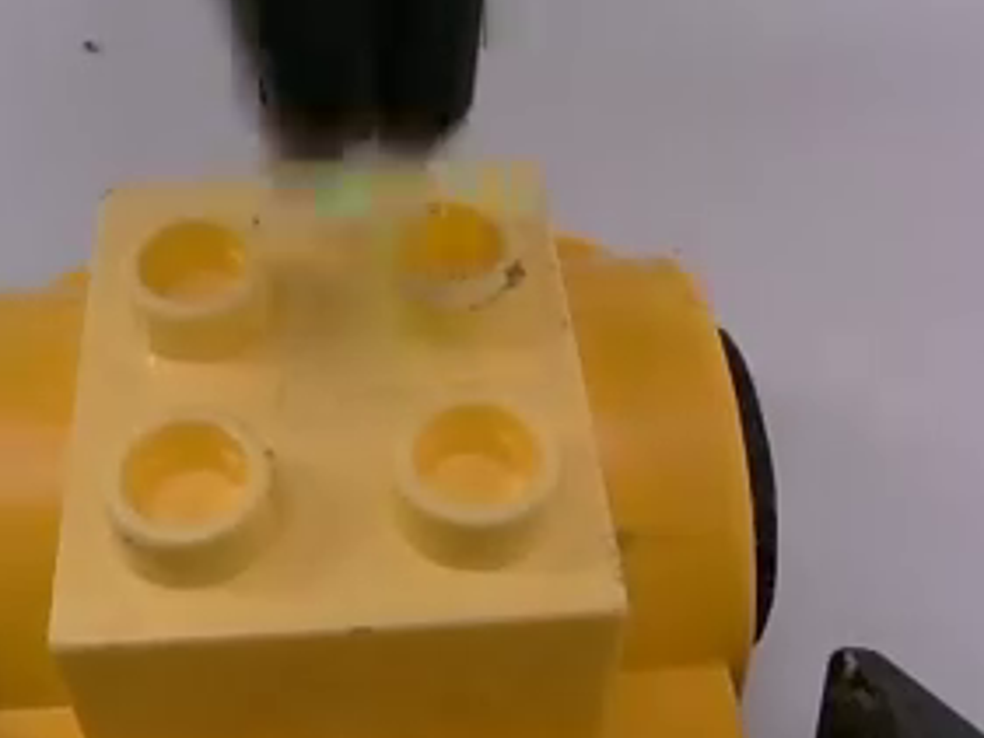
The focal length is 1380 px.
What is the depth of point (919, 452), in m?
0.128
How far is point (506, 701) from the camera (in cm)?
7.9
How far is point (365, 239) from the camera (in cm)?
9.1
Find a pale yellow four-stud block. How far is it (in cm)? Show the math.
Position in the image: (341, 701)
Opposite edges: (64, 490), (598, 453)
Apparent span = sqrt((598 - 64)^2 + (490 - 453)^2) = 535 px
Real span: about 3.1 cm
Depth = focal length * real span / apparent span = 1380 * 3.1 / 535 = 8.0 cm
